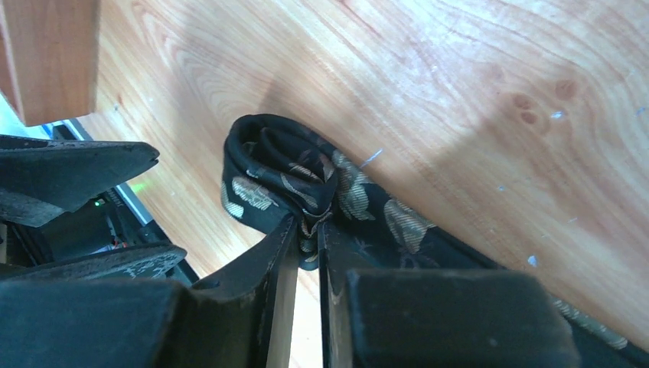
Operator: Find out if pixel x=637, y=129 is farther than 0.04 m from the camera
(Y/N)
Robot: Y
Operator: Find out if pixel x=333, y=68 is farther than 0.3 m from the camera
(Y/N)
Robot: N
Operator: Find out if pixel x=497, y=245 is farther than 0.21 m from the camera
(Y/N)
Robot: N
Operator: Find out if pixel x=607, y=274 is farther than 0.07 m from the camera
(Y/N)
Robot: Y
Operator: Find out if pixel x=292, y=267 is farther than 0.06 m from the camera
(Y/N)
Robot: Y
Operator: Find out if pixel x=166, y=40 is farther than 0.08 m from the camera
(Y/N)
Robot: Y
